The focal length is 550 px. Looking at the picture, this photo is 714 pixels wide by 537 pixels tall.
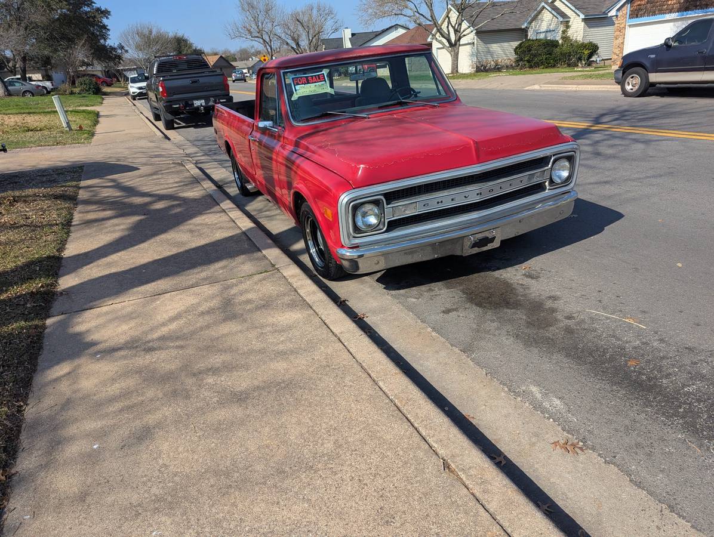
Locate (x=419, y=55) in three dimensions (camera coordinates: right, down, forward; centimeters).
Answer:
(65, -222, 570)

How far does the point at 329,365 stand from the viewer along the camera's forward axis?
3.58m

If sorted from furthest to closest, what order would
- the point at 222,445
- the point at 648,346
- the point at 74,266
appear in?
1. the point at 74,266
2. the point at 648,346
3. the point at 222,445

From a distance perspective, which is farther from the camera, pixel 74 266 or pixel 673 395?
pixel 74 266

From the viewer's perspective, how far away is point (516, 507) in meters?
2.36

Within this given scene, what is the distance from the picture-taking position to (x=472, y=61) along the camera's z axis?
4553 centimetres

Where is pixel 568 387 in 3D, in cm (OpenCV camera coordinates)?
(126, 71, 326)

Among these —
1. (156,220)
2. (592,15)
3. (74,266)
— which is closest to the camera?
(74,266)

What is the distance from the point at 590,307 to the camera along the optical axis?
13.5 feet

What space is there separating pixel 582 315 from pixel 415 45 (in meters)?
3.39

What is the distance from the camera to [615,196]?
657cm

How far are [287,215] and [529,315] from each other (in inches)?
106

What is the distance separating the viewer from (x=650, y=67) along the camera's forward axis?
48.5 feet

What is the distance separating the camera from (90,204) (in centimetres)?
820

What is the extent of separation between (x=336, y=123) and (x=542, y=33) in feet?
146

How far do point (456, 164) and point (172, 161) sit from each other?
8817 millimetres

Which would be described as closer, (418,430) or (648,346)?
(418,430)

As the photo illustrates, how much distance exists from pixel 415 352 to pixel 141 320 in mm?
2245

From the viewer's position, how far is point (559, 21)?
4147 centimetres

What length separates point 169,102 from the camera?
655 inches

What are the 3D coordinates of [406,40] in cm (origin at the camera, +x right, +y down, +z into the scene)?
(653, -3021, 7288)

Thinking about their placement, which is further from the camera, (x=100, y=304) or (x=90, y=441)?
(x=100, y=304)

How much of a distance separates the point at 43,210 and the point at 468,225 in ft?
21.3
